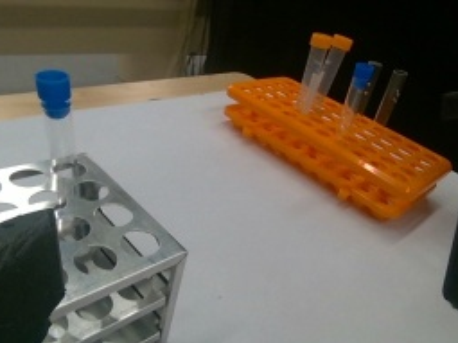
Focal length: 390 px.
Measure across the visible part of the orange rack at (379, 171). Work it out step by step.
Real size ≈ 24.2 cm
Edges: (228, 88), (424, 195)
Size in pixels = √((424 - 228)² + (195 - 88)²) = 223 px
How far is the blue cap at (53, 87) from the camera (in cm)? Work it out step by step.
Real size ≈ 2.2 cm
Edges: (53, 70), (53, 117)
Size in pixels = 117 - 70 = 47 px
Depth = focal length · real size / size in pixels = 390 · 2.2 / 47 = 18.3 cm
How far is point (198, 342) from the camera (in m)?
0.237
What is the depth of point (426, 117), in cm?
106.8
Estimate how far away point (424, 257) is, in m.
0.358
